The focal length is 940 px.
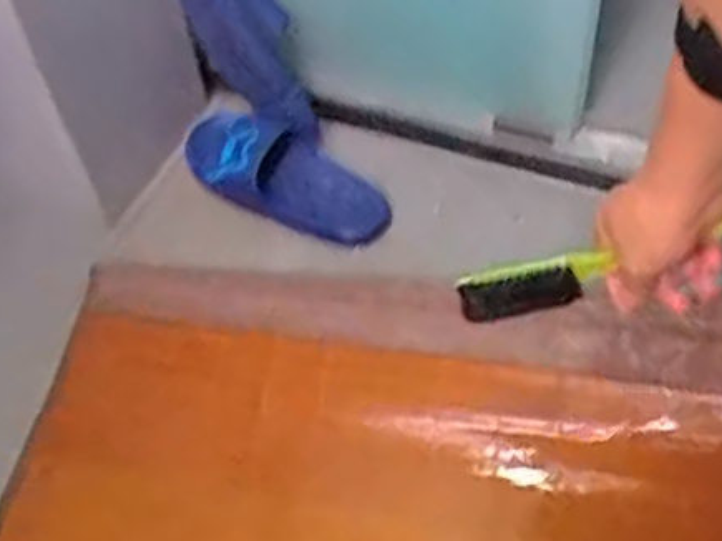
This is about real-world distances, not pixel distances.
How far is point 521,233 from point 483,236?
45mm

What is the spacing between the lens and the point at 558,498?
858mm

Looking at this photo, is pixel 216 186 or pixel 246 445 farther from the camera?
pixel 216 186

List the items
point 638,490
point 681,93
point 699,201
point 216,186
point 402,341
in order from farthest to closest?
point 216,186, point 402,341, point 638,490, point 699,201, point 681,93

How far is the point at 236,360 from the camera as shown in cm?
94.6

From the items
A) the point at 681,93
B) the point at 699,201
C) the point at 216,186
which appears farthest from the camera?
the point at 216,186

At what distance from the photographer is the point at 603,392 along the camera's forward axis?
0.869m

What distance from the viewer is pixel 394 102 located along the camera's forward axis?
3.520ft

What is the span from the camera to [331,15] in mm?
910

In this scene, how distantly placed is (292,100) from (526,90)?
265mm

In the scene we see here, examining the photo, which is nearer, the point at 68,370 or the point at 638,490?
the point at 638,490

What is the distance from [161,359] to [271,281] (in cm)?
13.9

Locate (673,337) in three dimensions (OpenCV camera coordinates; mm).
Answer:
(279, 60, 836)

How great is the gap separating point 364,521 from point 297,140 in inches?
18.17

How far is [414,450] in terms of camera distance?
3.002 feet

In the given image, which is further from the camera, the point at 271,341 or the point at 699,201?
the point at 271,341

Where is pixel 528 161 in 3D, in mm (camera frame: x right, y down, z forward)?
(201, -131, 1130)

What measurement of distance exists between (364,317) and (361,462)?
14.3 centimetres

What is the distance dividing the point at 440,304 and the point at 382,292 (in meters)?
0.062

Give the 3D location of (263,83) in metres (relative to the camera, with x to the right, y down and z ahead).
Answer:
(-0.109, -0.208, 1.054)

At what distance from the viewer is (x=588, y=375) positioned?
34.84 inches

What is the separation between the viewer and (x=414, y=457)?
0.913m

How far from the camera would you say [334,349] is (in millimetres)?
949
